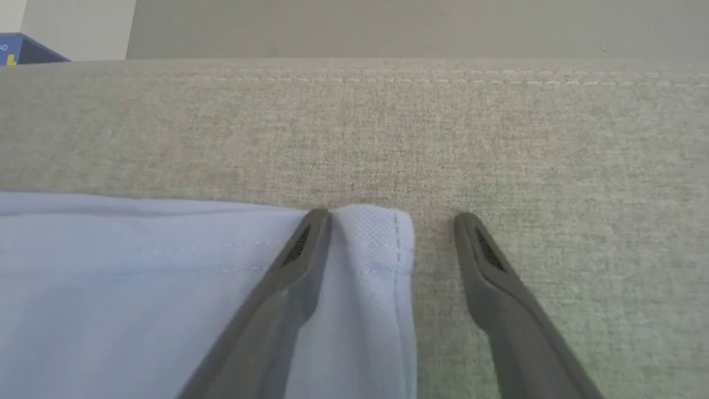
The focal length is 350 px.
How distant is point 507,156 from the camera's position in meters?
0.13

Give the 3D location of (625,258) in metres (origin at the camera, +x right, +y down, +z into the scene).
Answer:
(0.092, 0.020, 0.113)

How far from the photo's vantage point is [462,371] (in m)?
0.12

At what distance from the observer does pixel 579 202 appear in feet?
0.38

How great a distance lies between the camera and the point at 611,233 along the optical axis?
11.4cm

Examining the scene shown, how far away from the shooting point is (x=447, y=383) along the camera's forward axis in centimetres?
11.6

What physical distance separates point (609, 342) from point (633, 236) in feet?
0.12

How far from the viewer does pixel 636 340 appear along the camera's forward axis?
0.11m

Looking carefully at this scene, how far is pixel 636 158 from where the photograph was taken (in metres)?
0.12

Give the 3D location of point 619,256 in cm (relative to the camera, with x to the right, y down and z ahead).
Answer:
(9.0, 1.9, 11.4)

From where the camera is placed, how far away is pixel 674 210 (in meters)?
0.10

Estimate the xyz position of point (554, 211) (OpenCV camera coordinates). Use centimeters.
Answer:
(7.2, 0.4, 12.3)

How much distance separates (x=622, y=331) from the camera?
0.11m
